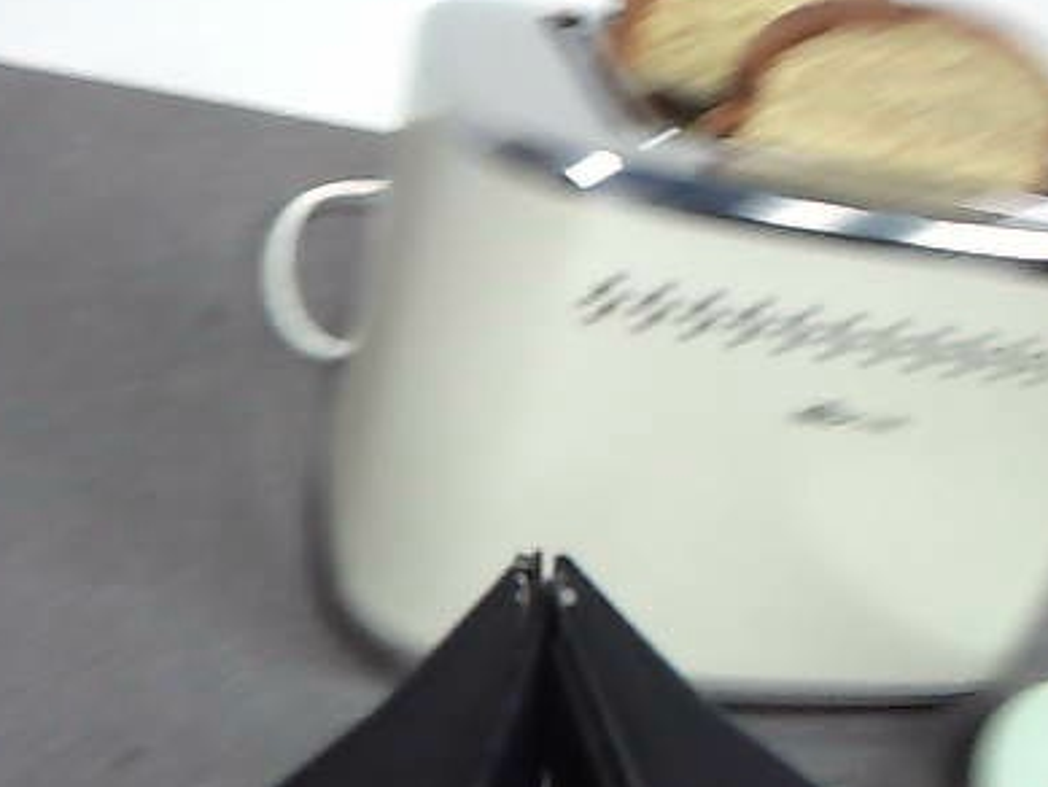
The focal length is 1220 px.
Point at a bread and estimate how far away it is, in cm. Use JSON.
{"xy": [895, 109], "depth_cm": 33.4}
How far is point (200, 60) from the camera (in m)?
0.772
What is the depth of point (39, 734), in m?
0.339
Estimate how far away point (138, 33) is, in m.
0.756
